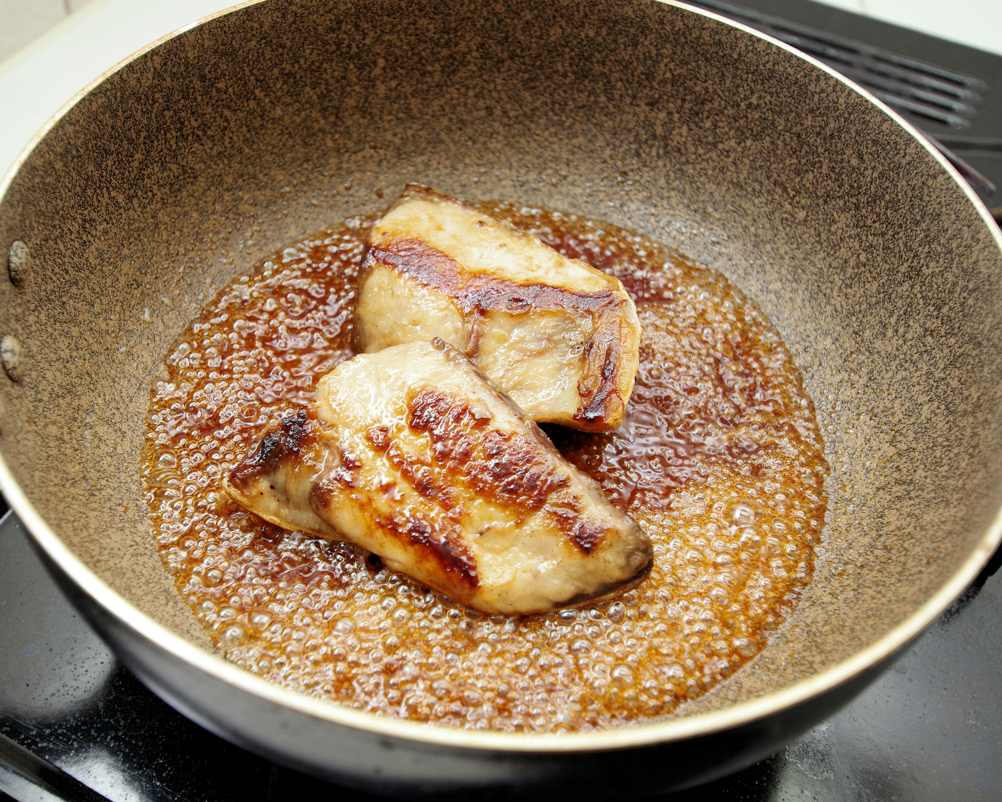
Comparing how far the surface at [102, 342] and the seared fish fillet @ [441, 484] are from the camera, the farther is the surface at [102, 342].
In camera coordinates, the surface at [297, 498] has a depth of 0.307 m.
The surface at [164, 133] is at a depth of 0.363 m.
Seen from the camera, the surface at [123, 105] lies at a depth of 0.346 m.
